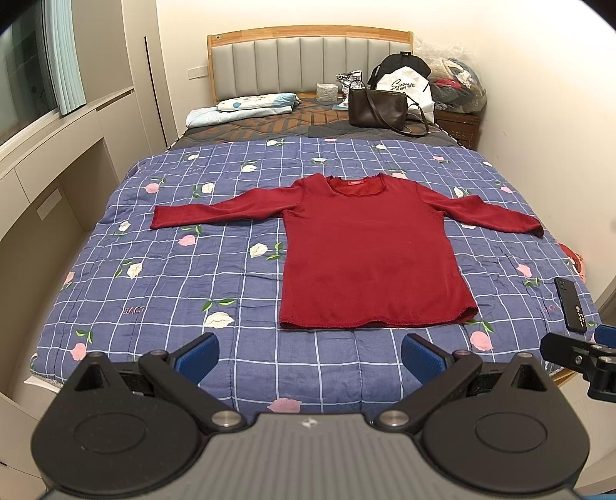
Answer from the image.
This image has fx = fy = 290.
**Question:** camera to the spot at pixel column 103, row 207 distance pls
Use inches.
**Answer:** 58.6 inches

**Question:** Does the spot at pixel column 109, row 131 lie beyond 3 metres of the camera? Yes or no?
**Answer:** No

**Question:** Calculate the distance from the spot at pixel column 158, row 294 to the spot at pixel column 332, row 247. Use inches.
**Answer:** 15.8 inches

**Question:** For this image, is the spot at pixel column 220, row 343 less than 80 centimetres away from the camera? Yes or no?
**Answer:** Yes

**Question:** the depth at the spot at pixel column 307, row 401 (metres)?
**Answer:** 0.429 metres

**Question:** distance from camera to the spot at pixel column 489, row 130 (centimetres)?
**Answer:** 181.1 centimetres

